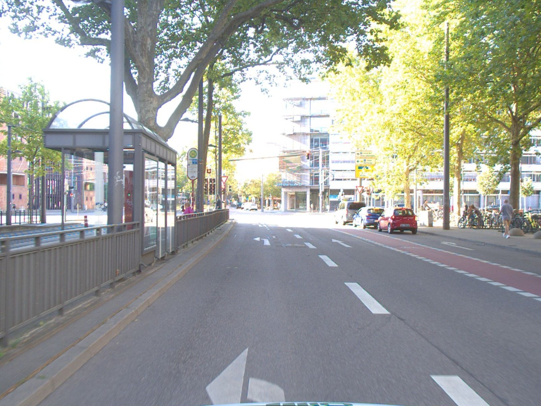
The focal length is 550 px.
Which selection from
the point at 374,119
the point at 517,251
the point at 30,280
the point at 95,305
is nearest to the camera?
the point at 30,280

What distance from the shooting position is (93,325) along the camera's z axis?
20.7ft

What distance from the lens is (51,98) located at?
41.4 m

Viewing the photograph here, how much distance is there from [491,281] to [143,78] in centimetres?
1076

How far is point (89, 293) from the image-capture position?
734 cm

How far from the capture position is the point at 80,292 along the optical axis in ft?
23.0

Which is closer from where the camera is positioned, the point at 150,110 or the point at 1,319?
the point at 1,319

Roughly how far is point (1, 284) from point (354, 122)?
48754 mm

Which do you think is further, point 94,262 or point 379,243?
point 379,243

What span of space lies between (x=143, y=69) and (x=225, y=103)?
2389 cm

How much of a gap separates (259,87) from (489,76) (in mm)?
11783

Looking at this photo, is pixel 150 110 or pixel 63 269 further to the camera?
pixel 150 110

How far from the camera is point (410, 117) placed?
4264 centimetres

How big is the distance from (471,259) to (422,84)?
81.3 feet

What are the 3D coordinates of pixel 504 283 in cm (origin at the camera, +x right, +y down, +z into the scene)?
(491, 161, 1138)

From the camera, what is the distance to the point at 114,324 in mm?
6328

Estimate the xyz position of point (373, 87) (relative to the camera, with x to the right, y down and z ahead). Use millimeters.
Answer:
(9289, -9915, 49097)

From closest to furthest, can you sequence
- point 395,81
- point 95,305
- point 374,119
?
point 95,305 < point 395,81 < point 374,119

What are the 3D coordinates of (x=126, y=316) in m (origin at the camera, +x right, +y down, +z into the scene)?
(-1.80, 1.35, 6.88)

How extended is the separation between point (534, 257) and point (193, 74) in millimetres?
12312

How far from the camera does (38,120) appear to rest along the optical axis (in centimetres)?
3825

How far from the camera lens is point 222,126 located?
41247mm

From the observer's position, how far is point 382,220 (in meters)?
33.2
